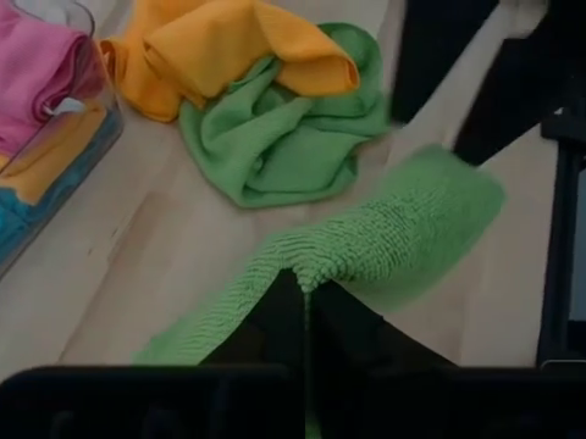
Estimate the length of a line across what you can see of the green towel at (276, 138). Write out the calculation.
True size ~ 18.5 cm
Edges: (207, 178), (380, 80)
Size in pixels = sqrt((380 - 207)**2 + (178 - 80)**2) = 199 px
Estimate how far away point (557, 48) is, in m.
0.169
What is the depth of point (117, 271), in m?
0.315
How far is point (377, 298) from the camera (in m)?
0.121
